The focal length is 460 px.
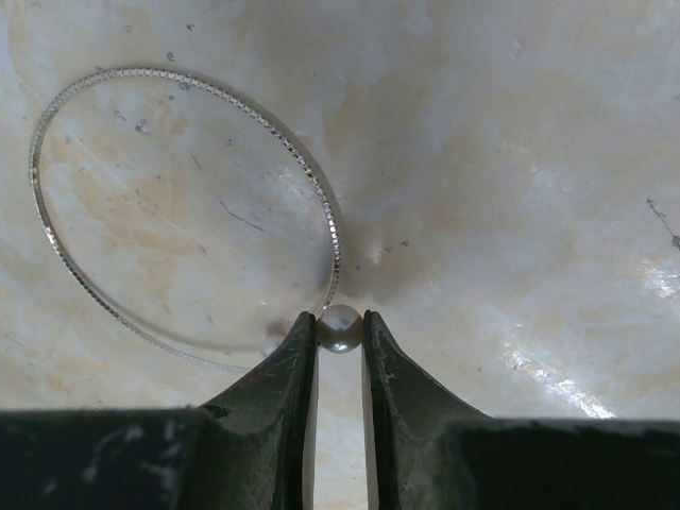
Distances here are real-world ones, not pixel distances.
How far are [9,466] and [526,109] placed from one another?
0.376 feet

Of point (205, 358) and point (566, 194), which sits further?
point (205, 358)

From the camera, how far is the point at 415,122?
0.12m

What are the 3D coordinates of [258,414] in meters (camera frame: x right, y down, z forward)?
(-0.013, 0.025, 0.071)

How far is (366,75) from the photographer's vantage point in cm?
11.3

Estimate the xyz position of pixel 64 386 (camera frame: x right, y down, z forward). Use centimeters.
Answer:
(-13.5, 6.4, 22.8)

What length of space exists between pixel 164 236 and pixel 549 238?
0.403 ft

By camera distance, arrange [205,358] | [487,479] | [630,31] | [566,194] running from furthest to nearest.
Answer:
[205,358] > [566,194] > [630,31] > [487,479]

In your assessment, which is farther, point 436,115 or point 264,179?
point 264,179

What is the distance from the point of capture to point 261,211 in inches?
5.65

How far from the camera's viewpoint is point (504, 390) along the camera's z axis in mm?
166

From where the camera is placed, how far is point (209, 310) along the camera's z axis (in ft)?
0.57

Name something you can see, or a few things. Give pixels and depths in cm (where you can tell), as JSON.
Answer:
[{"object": "tiny pearl-like bead", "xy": [339, 332], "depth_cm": 14.2}, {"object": "thin silvery bangle hoop", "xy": [334, 244]}]

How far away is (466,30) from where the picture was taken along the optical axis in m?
0.10

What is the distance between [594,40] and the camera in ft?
0.32

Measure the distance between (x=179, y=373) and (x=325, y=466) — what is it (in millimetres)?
83

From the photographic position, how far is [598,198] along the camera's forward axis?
0.387 ft

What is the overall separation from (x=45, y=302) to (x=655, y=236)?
221 mm
